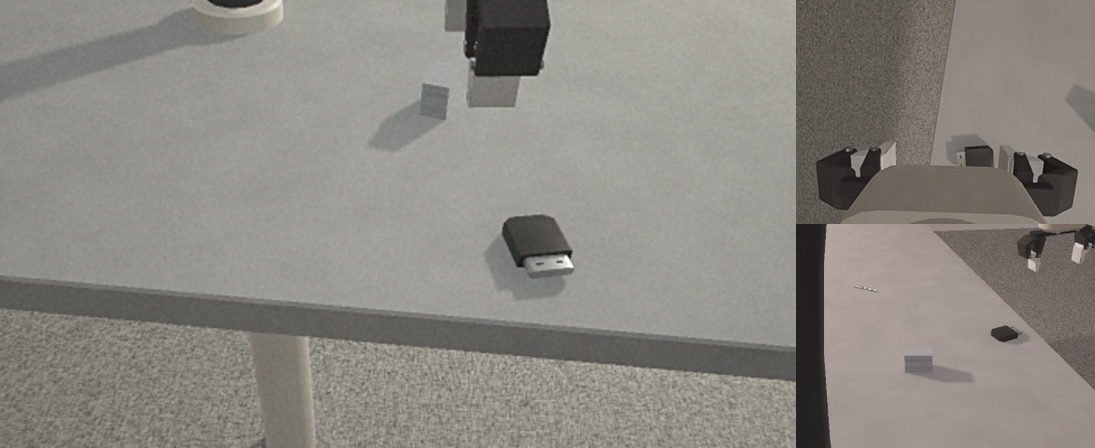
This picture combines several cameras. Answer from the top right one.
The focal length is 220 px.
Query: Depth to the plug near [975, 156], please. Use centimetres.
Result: 29.2 cm
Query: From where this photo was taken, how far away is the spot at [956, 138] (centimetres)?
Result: 30.0 cm
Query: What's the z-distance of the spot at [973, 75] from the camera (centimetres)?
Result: 28.2 cm
